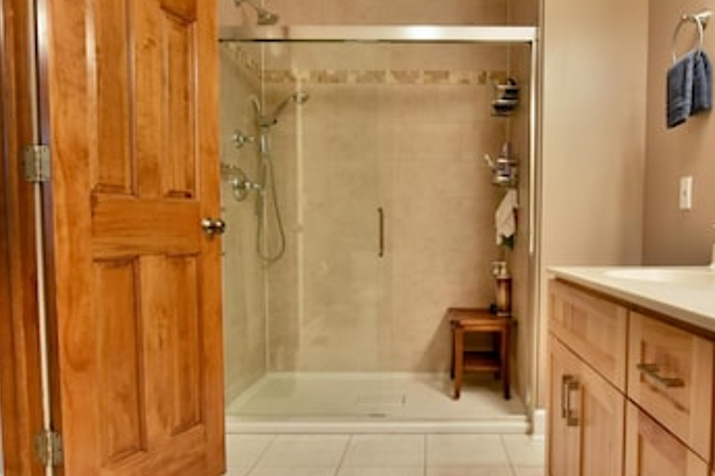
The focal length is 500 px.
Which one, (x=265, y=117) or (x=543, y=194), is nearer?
(x=543, y=194)

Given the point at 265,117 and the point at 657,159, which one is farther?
the point at 265,117

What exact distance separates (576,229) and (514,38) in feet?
3.10

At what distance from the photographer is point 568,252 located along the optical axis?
2118 mm

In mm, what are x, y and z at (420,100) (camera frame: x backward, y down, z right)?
(-3115, -839, 431)

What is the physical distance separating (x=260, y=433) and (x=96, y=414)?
1019mm

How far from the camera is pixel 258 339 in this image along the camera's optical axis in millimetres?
3014

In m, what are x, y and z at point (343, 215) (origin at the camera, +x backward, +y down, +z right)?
(-3.00, -0.12, -0.04)

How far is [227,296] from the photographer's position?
2.71 meters

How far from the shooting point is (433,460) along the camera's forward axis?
6.61ft

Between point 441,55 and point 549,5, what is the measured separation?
3.17 feet

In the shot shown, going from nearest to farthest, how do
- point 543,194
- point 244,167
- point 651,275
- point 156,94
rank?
point 651,275 → point 156,94 → point 543,194 → point 244,167

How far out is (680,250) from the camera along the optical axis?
1.73 m

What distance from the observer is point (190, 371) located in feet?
6.11

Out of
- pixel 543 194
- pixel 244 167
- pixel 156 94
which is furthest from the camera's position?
pixel 244 167

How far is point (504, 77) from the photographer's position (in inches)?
116

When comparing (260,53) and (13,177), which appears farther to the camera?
(260,53)

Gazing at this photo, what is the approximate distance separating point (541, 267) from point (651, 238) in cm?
48

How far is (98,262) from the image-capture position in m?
1.60

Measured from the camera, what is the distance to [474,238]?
10.2ft

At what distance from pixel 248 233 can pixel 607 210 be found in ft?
6.25

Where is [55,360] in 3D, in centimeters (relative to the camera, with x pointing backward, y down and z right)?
(-151, 34, -79)

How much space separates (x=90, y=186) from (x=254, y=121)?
1510 millimetres
